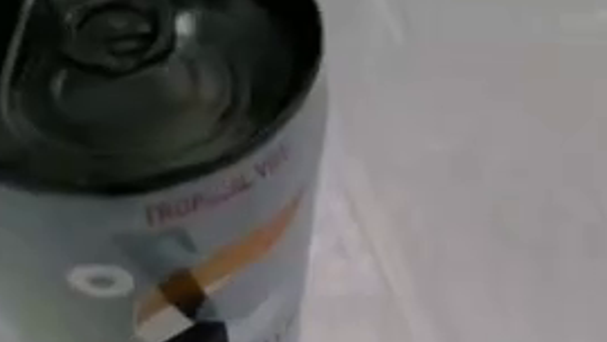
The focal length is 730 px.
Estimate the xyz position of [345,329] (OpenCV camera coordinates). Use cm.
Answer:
(1.4, 5.3, 24.2)

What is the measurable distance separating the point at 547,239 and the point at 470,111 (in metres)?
0.069

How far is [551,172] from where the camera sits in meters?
0.291

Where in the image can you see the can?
(115,169)

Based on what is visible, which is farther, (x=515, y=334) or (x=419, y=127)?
(x=419, y=127)

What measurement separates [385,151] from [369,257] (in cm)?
5.2

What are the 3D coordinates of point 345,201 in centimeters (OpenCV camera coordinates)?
(1.6, 1.2, 27.7)

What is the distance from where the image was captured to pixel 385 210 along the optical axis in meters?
0.275

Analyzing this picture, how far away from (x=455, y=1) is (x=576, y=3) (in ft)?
0.208

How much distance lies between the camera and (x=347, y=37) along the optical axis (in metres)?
0.336

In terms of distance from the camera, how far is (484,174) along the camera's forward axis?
288mm

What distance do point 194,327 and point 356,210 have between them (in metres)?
0.177

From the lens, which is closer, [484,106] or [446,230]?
[446,230]

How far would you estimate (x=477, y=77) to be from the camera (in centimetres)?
32.3

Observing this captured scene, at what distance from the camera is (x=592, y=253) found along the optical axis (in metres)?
0.266

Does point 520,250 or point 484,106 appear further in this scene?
point 484,106

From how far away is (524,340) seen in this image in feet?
0.792

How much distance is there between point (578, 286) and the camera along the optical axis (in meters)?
0.256
